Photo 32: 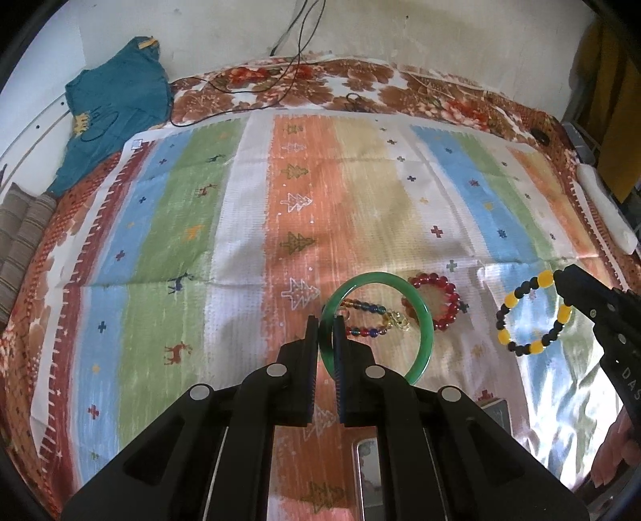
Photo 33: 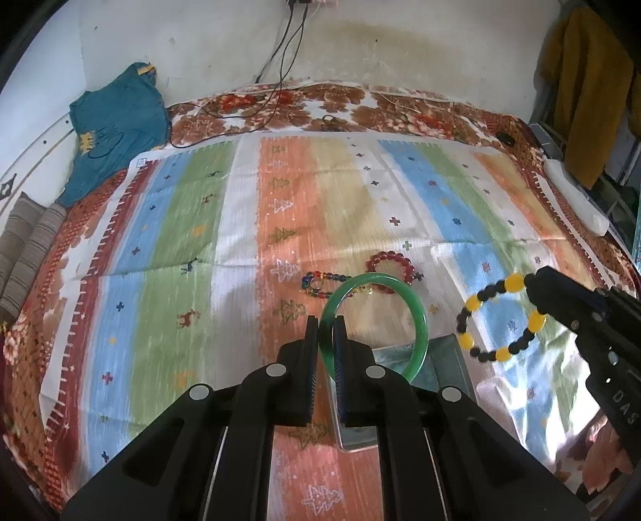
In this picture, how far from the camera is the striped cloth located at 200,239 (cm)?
36.6 cm
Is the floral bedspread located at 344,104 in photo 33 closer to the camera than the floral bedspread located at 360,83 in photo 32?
nope
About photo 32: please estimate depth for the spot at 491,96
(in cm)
62.9 cm
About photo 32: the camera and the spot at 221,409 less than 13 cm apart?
yep
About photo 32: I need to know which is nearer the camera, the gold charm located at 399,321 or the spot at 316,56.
the gold charm located at 399,321
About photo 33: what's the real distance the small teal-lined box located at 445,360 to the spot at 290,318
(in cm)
19.4 cm
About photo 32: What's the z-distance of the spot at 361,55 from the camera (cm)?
60.5 cm
